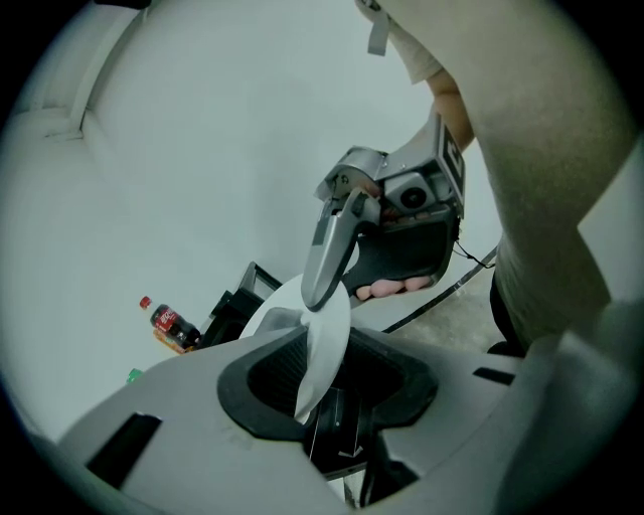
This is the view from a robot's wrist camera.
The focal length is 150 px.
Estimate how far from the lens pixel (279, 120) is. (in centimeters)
Roughly 40.5 centimeters.
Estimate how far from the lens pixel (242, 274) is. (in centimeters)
Roughly 66.3 centimeters.
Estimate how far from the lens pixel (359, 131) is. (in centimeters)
Roughly 43.1 centimeters.
